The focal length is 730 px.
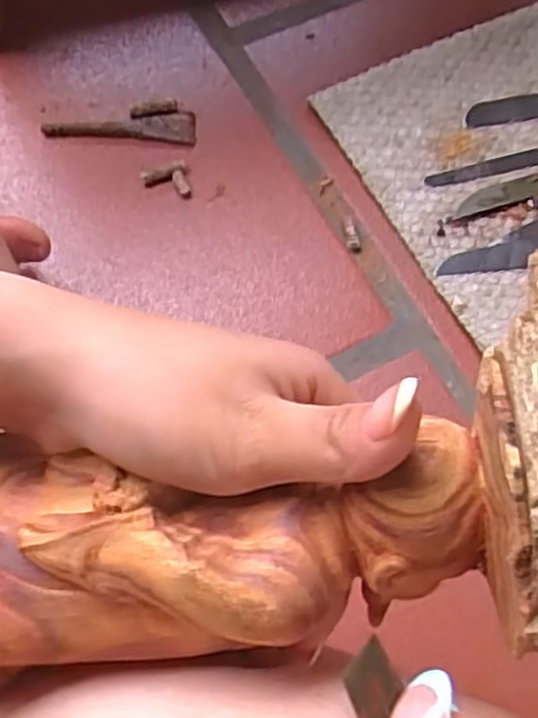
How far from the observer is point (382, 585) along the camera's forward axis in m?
0.188

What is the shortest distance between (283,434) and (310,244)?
0.302m

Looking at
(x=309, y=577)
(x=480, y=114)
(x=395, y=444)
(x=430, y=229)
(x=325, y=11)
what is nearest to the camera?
(x=395, y=444)

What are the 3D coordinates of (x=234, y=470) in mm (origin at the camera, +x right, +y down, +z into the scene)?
(-9, 29, 190)

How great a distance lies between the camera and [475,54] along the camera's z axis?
55.1 cm

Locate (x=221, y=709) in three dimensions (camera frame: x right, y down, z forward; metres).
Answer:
(-0.013, 0.098, 0.195)

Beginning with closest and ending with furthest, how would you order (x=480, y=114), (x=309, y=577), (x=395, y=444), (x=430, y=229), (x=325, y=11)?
1. (x=395, y=444)
2. (x=309, y=577)
3. (x=430, y=229)
4. (x=480, y=114)
5. (x=325, y=11)

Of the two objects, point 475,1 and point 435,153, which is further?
point 475,1

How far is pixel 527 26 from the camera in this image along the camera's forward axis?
0.564 metres

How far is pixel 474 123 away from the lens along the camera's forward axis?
52.4 cm

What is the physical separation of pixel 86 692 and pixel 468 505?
0.408 ft

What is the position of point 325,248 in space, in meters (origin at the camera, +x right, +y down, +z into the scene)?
(0.036, -0.068, 0.469)

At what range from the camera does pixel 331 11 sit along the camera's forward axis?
580mm

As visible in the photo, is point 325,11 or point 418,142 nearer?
point 418,142

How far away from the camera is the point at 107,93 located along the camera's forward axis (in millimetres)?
532

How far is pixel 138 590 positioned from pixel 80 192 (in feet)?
1.142

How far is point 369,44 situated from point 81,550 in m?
0.499

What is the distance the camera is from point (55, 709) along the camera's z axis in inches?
8.11

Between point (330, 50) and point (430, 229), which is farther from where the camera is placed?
point (330, 50)

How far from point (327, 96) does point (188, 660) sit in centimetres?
42.1

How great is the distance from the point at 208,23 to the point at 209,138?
0.109 m

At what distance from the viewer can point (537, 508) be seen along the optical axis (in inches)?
6.06

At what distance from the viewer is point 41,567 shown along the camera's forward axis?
7.63 inches
